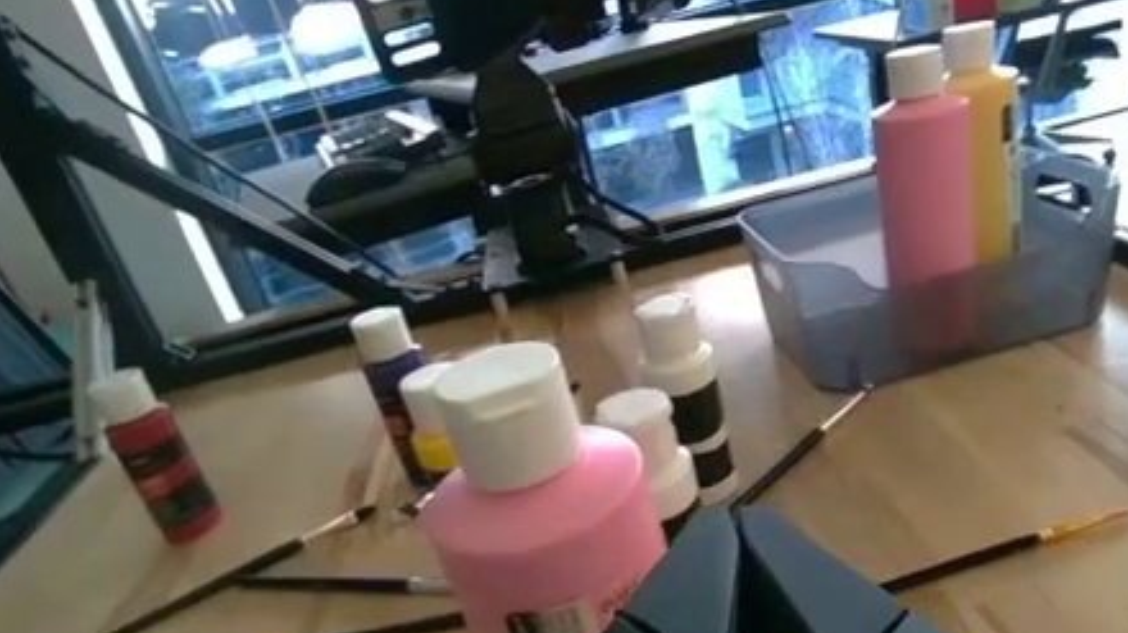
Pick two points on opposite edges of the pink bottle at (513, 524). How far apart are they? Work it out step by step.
True size ~ 4.5 cm
Endpoints: (440, 555), (641, 471)
Size in pixels = sqrt((641 - 440)**2 + (555 - 471)**2) = 218 px
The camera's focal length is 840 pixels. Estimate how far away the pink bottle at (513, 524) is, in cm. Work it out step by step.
Depth = focal length * true size / size in pixels = 840 * 4.5 / 218 = 17.3 cm
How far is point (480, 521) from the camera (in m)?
0.17
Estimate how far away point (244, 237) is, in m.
0.70
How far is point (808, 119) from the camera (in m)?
3.33
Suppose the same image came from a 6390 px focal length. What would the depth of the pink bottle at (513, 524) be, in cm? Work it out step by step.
Depth = focal length * true size / size in pixels = 6390 * 4.5 / 218 = 131.9 cm
